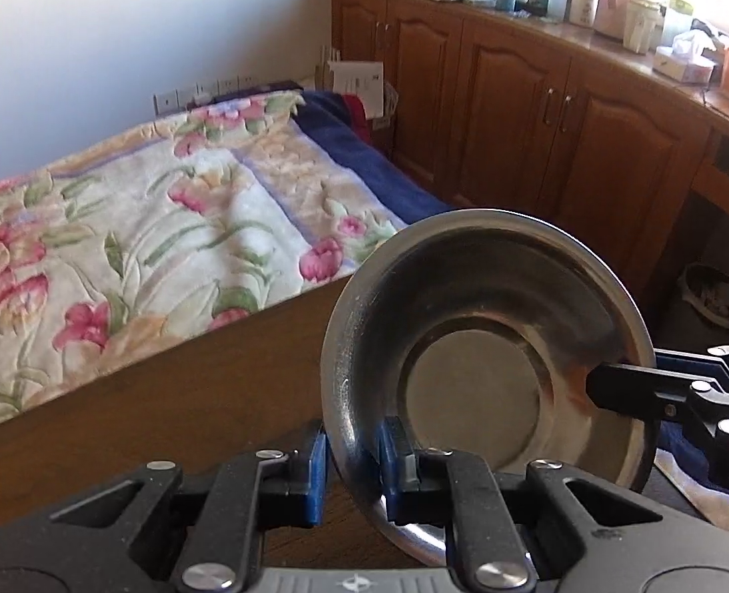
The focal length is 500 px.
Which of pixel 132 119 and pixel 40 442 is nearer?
pixel 40 442

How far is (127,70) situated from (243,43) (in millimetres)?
451

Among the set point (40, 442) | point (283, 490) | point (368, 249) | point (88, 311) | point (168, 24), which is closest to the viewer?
point (283, 490)

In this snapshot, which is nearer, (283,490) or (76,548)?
(76,548)

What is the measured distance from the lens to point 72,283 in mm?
680

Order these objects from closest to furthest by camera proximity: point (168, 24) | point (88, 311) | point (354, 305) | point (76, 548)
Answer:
point (76, 548) < point (354, 305) < point (88, 311) < point (168, 24)

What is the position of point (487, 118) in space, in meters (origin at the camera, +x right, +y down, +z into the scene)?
(0.350, -0.510, 1.331)

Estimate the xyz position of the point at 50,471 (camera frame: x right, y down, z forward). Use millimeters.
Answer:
(-149, 81, 191)

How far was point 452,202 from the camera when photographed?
1.617m

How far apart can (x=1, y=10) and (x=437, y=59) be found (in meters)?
1.447

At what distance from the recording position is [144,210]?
822 millimetres

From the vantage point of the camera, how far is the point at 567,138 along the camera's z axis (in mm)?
1123

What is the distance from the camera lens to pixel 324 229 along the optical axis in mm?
790

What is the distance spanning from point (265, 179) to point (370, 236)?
25.4 cm

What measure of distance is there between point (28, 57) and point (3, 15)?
0.629 feet

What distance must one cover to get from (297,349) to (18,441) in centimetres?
15.7

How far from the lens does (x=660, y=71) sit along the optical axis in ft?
2.930

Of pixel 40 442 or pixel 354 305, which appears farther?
pixel 40 442

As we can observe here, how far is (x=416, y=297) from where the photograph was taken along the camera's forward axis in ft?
0.615

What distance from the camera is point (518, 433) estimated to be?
0.190 m

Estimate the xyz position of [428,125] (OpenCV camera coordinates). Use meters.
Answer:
(0.212, -0.566, 1.571)

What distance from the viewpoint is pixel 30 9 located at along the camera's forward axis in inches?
45.40

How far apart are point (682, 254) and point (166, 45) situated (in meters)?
1.756
